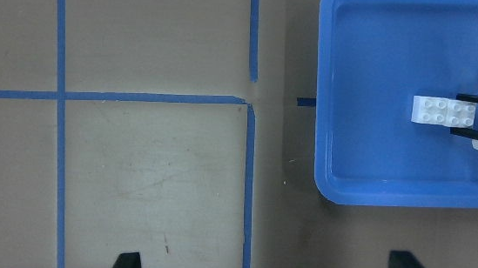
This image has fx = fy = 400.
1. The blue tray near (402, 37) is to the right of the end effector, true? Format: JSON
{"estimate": true}
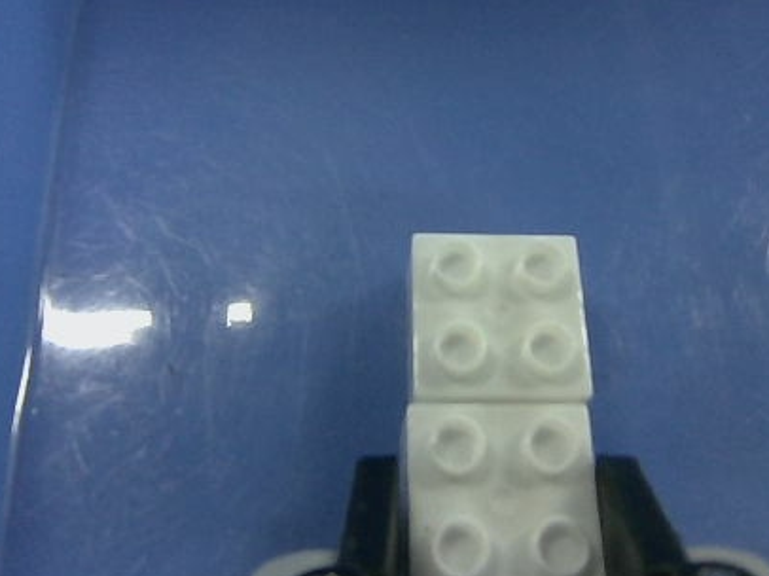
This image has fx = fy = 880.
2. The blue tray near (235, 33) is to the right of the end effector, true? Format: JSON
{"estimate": false}
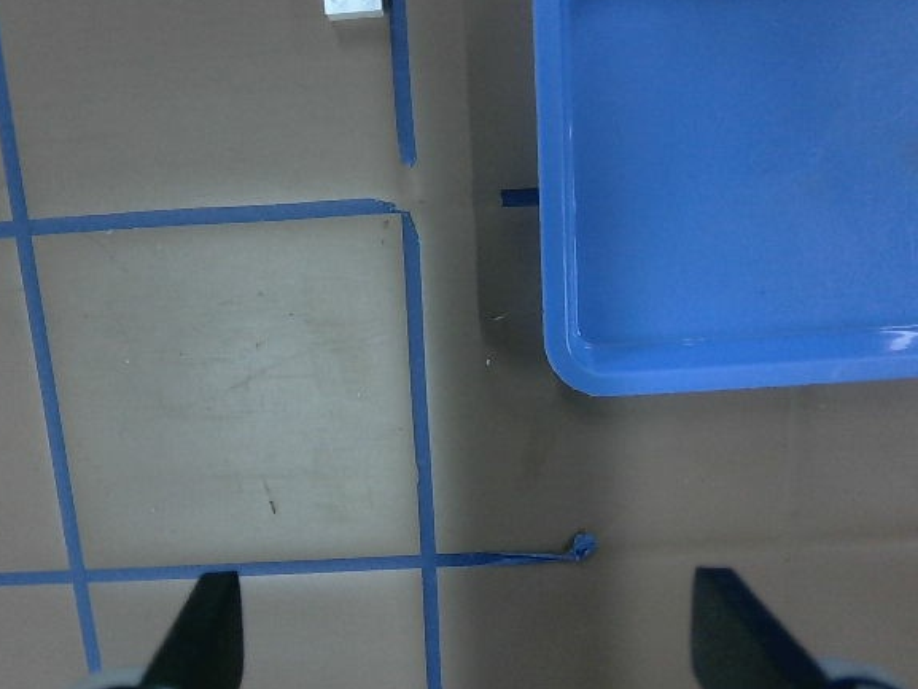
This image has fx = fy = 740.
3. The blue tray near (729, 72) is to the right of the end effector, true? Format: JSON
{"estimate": true}
